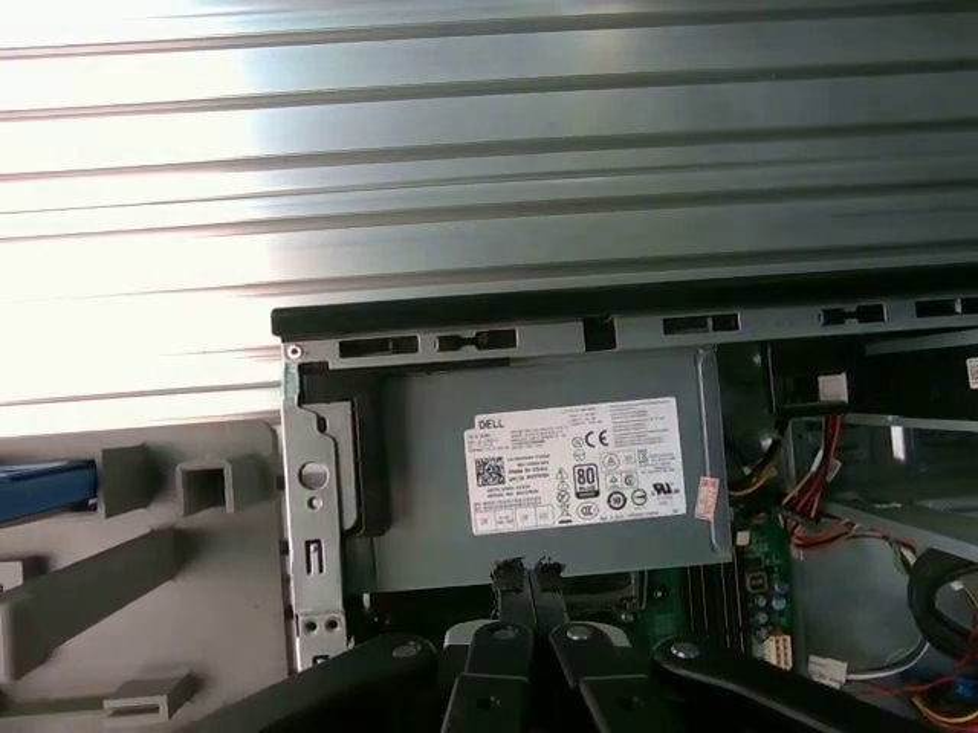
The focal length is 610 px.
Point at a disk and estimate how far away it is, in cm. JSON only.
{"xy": [46, 487], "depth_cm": 28.7}
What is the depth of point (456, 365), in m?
0.21
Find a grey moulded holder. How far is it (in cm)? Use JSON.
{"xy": [139, 564], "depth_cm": 32.1}
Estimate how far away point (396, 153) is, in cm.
37.5
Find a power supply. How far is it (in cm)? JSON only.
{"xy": [537, 458], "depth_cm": 21.5}
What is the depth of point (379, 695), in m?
0.10
